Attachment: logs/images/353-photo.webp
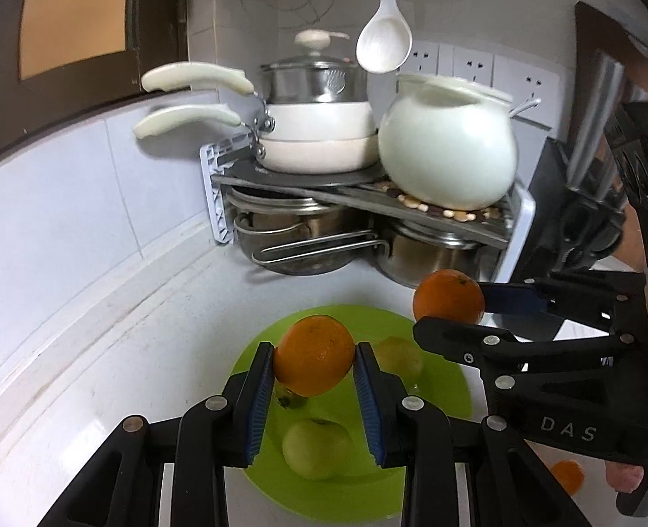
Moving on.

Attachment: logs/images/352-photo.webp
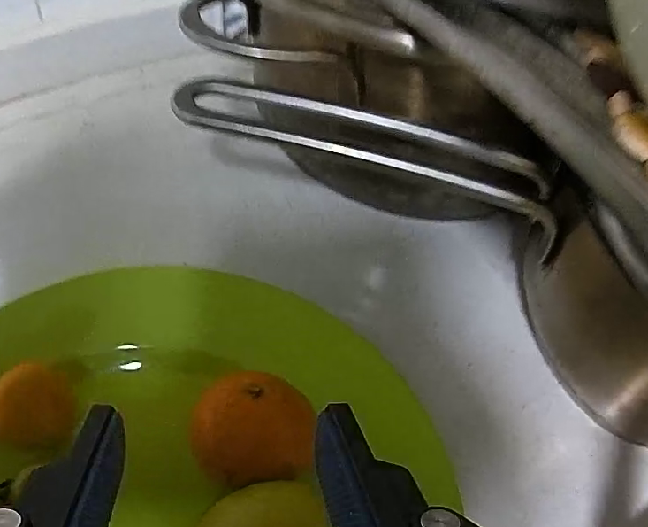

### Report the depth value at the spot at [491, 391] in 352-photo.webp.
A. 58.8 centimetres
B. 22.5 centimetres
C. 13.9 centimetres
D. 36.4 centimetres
B. 22.5 centimetres

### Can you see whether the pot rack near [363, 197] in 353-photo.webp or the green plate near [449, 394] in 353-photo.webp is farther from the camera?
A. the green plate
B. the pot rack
B. the pot rack

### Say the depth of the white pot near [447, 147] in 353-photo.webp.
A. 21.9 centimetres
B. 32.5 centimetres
A. 21.9 centimetres

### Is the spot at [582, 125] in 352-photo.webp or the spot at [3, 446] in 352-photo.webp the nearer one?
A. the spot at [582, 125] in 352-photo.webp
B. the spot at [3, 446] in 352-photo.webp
A. the spot at [582, 125] in 352-photo.webp

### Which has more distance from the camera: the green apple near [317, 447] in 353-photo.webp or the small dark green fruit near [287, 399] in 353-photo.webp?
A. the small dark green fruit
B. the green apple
A. the small dark green fruit

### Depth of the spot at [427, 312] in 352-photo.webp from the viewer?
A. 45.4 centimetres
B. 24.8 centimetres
B. 24.8 centimetres

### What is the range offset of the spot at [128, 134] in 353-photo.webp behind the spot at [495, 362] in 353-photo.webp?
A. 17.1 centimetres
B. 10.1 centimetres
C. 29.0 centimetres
A. 17.1 centimetres

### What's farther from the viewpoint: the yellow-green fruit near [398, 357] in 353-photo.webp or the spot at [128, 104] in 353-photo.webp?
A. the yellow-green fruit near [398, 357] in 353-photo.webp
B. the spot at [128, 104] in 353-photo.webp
B. the spot at [128, 104] in 353-photo.webp

